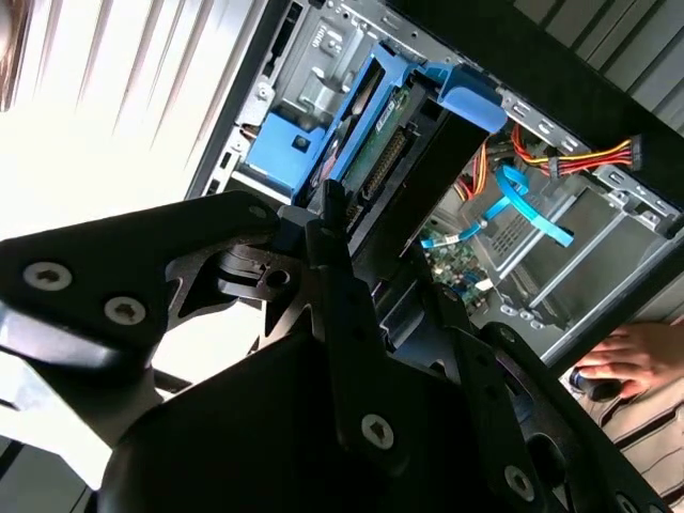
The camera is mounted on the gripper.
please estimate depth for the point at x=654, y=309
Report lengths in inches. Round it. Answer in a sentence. Seen from the camera, the point at x=654, y=309 lies at a depth of 22 in.
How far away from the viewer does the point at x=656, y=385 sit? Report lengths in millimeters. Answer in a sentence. The point at x=656, y=385 appears at a camera distance of 548 mm.
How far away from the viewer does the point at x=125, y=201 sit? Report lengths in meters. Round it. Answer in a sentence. The z-distance from the camera to the point at x=125, y=201 is 0.48 m.
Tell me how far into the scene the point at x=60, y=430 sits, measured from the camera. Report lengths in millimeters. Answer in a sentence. The point at x=60, y=430 has a depth from the camera of 66 mm.
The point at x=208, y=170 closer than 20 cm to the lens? no
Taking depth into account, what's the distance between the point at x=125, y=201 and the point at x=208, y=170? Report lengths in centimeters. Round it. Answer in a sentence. Going straight from the point at x=125, y=201 to the point at x=208, y=170 covers 25 cm.
